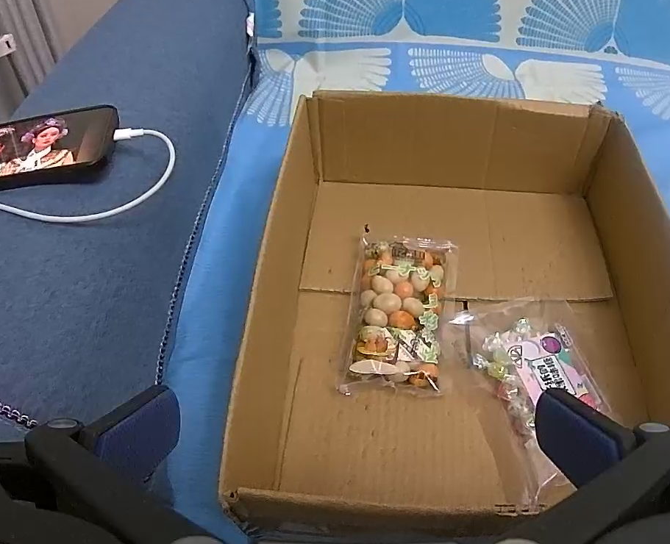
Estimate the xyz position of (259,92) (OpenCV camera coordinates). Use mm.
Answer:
(-99, -229, 673)

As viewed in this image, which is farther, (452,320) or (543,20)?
(543,20)

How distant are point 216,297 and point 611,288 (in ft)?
1.124

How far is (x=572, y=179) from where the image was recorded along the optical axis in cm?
48.1

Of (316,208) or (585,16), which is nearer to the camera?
(316,208)

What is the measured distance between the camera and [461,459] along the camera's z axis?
343 millimetres

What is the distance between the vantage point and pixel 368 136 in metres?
0.477

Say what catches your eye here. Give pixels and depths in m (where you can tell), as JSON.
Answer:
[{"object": "phone", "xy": [27, 151], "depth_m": 0.358}, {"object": "nut bag", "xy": [398, 316], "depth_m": 0.394}, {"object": "candy bag", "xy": [524, 375], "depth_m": 0.358}, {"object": "white cable", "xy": [118, 210]}, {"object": "open cardboard box", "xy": [663, 239], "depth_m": 0.341}]

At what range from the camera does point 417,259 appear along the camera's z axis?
1.391 feet

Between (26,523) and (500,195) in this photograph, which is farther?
(500,195)

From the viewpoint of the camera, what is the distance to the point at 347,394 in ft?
1.233

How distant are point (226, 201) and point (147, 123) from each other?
0.458ft

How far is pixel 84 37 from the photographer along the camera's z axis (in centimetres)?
51.3

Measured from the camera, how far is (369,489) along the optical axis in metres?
0.335

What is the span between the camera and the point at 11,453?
3.36 inches

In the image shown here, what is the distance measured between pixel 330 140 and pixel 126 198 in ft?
0.645

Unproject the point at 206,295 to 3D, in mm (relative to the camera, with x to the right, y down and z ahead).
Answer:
(-113, 21, 472)

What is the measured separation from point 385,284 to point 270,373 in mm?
119
